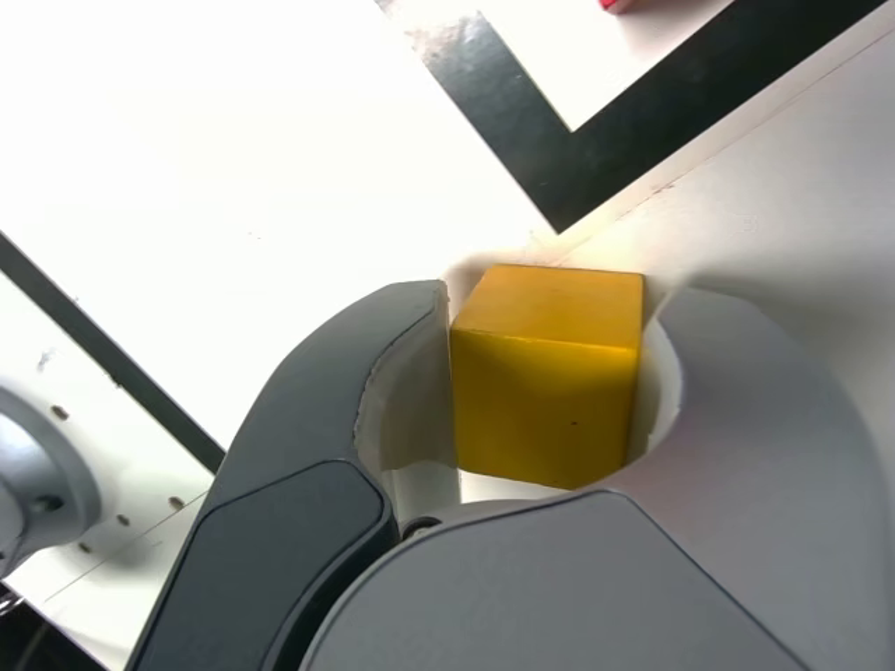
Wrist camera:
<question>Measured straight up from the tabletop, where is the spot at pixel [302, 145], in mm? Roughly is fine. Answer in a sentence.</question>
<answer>The spot at pixel [302, 145] is 0 millimeters above the tabletop.</answer>
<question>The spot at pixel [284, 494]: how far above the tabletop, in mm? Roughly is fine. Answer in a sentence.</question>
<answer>Relative to the tabletop, the height of the spot at pixel [284, 494] is 96 millimeters.</answer>
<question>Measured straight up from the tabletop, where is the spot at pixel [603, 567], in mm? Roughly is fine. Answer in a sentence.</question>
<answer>Relative to the tabletop, the height of the spot at pixel [603, 567] is 100 millimeters.</answer>
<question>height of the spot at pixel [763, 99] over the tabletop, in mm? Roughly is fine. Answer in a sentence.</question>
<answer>Relative to the tabletop, the height of the spot at pixel [763, 99] is 0 millimeters.</answer>
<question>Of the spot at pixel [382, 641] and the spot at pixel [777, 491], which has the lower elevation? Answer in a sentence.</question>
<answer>Of the spot at pixel [382, 641] and the spot at pixel [777, 491], the spot at pixel [777, 491] is lower.</answer>
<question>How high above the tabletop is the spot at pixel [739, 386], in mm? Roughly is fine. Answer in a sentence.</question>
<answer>Measured up from the tabletop, the spot at pixel [739, 386] is at 64 millimeters.</answer>
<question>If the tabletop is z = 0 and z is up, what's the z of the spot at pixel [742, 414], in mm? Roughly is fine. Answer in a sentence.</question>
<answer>The spot at pixel [742, 414] is 71 millimeters above the tabletop.</answer>
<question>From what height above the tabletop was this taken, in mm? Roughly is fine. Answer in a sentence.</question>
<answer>The camera is 140 millimeters above the tabletop.</answer>
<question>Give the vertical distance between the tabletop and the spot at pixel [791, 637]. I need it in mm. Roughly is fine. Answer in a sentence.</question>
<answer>Measured up from the tabletop, the spot at pixel [791, 637] is at 102 millimeters.</answer>
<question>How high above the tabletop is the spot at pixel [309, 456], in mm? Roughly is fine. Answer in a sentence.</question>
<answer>The spot at pixel [309, 456] is 89 millimeters above the tabletop.</answer>
